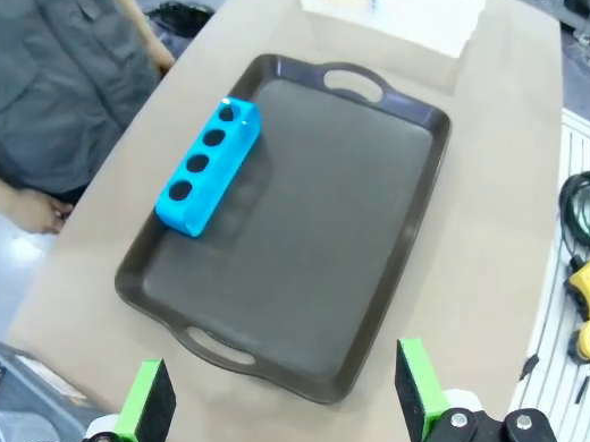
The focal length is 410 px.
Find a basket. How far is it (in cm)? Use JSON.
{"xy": [439, 23], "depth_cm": 49.4}
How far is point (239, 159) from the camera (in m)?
0.50
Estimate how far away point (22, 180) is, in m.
0.67
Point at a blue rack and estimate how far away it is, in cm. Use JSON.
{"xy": [190, 198], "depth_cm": 44.1}
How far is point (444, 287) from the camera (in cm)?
42.8
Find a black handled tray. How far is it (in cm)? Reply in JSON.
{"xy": [288, 278], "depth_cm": 45.4}
